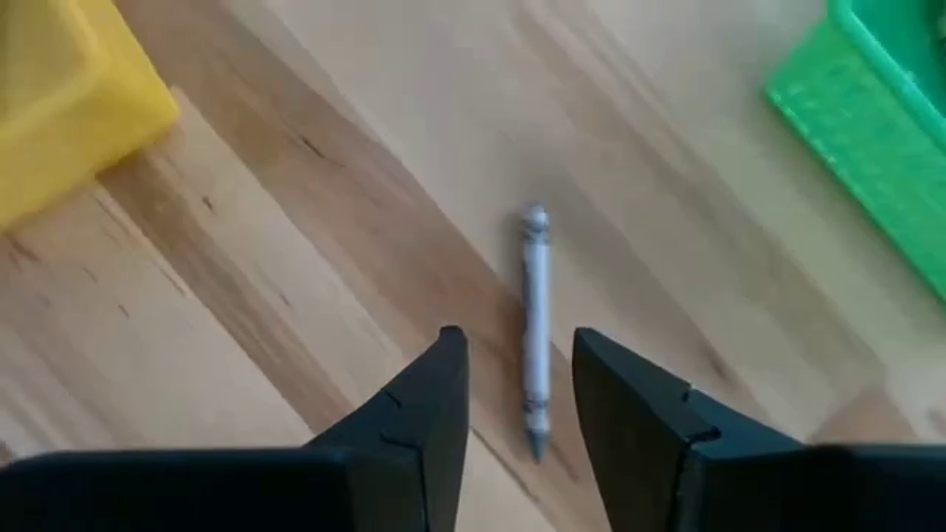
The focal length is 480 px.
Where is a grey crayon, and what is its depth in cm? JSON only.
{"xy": [534, 328], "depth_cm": 16.8}
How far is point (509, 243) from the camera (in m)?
0.17
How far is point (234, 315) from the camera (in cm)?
17.1
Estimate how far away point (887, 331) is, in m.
0.17
